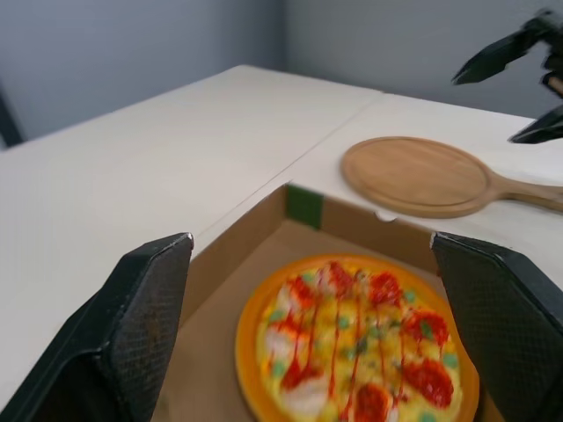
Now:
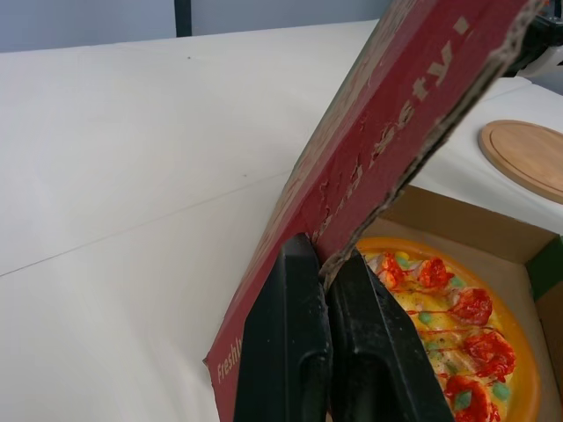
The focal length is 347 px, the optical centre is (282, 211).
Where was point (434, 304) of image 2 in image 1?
out of view
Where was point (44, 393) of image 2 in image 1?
out of view
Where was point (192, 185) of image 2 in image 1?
out of view
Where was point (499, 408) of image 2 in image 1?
out of view
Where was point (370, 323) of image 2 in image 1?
on the gripper
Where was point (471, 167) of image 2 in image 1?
hidden
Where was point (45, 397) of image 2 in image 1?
out of view
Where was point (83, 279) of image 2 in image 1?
out of view
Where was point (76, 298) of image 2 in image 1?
out of view
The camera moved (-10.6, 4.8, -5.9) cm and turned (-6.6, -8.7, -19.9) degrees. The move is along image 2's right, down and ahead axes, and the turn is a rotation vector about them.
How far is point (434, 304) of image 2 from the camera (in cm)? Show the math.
In image 1: out of view, so can't triangulate
Depth ≈ 26.2 cm
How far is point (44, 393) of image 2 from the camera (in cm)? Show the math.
In image 1: out of view, so can't triangulate
Depth ≈ 20.3 cm
